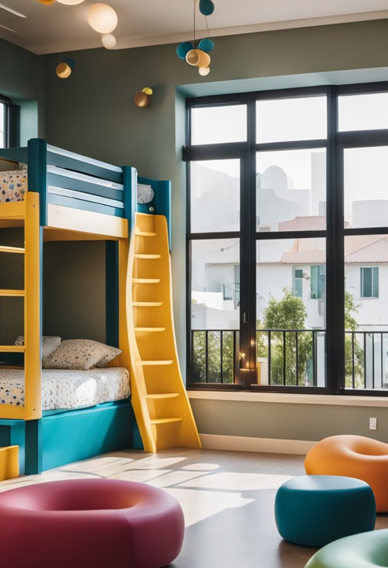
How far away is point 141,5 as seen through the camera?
6086 mm

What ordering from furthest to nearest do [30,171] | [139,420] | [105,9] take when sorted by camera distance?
1. [139,420]
2. [30,171]
3. [105,9]

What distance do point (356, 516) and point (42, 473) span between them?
8.16 ft

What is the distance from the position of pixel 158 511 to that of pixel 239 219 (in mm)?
3804

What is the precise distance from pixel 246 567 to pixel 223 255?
373 centimetres

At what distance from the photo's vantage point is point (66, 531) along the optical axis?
323 cm

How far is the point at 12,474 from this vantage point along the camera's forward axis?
5.22m

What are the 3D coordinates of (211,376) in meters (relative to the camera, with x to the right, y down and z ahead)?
(0.16, 0.83, 6.91)

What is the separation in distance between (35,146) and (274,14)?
237 cm

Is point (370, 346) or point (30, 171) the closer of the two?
point (30, 171)

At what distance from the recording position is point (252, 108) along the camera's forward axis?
686 centimetres

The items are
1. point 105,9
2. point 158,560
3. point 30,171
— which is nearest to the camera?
point 158,560

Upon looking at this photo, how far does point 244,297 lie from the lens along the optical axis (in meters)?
6.78

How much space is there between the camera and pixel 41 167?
17.4 ft

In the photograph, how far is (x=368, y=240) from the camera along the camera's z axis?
644 cm

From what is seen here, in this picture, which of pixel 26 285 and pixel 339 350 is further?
pixel 339 350

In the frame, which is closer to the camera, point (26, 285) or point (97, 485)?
point (97, 485)

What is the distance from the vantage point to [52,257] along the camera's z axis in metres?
7.17

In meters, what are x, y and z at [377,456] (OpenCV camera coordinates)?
(1.09, 1.02, 4.54)

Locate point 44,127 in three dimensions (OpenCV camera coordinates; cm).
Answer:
(-142, -149, 732)

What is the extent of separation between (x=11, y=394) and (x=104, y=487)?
5.60 feet

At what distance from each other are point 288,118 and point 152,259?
1.74m

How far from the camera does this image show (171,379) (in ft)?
21.9
